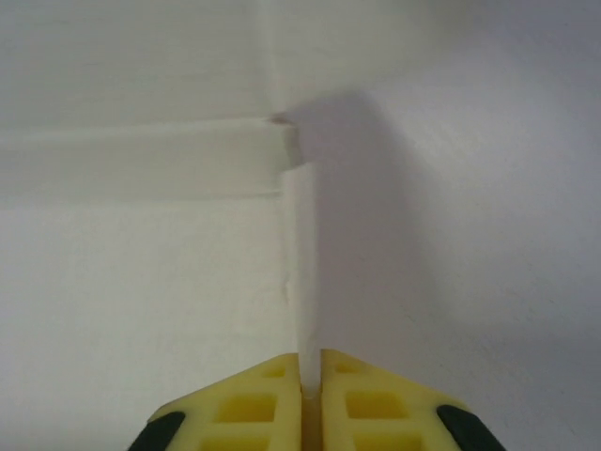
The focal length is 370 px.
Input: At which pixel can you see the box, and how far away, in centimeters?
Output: (141, 155), 11.9 centimetres
